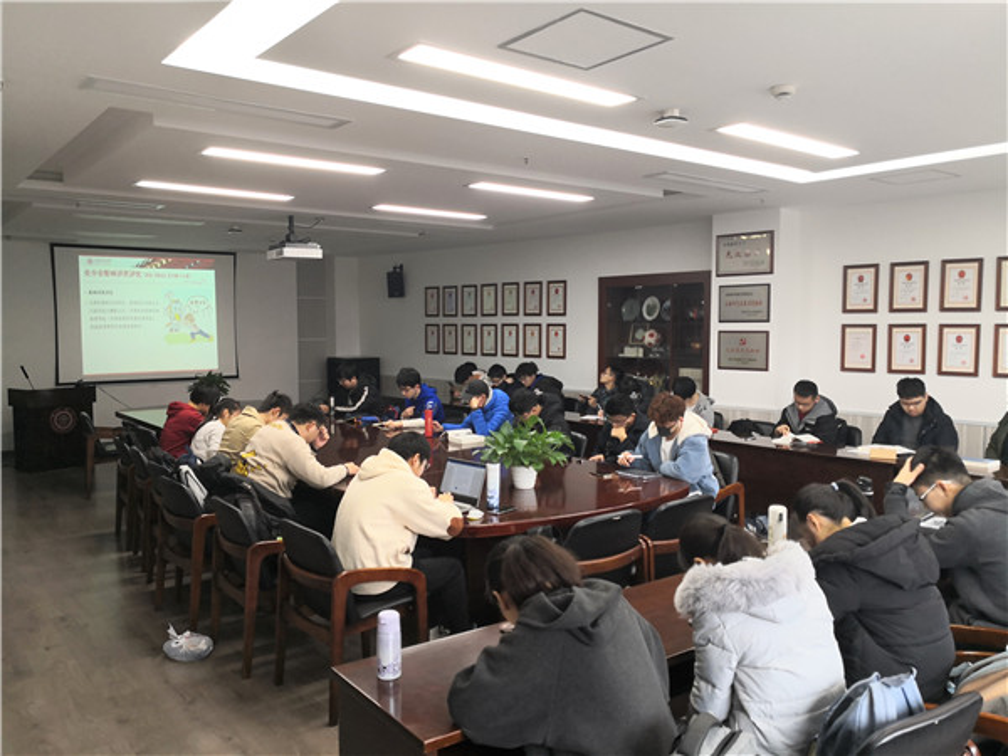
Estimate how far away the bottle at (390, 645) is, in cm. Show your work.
Endpoints: (389, 608), (388, 682)
Real size ≈ 19.2 cm
Size in pixels = √((389 - 388)² + (682 - 608)²) = 74 px
Focal length ≈ 790 px
Distance = focal length · real size / size in pixels = 790 · 19.2 / 74 = 205.0 cm
